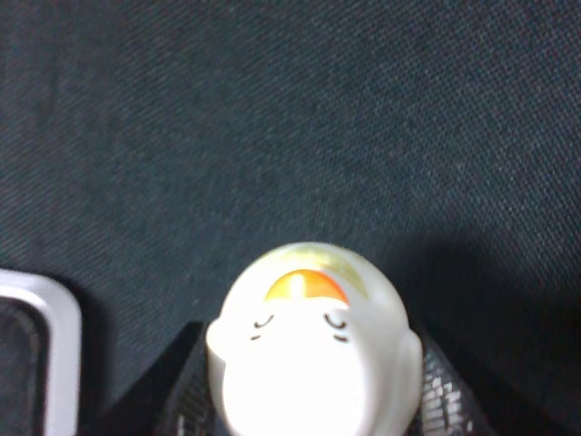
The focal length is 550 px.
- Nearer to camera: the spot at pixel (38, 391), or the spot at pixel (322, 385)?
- The spot at pixel (322, 385).
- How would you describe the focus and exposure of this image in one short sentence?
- The image is somewhat blurry, and the brightest white areas are overexposed.
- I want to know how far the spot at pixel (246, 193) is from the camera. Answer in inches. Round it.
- 8 inches.
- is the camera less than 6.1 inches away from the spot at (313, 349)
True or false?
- True.
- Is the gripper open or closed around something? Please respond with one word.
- Closed
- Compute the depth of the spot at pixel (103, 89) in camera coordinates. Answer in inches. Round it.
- 8 inches.
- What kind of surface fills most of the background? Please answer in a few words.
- A dark, woven fabric-like surface
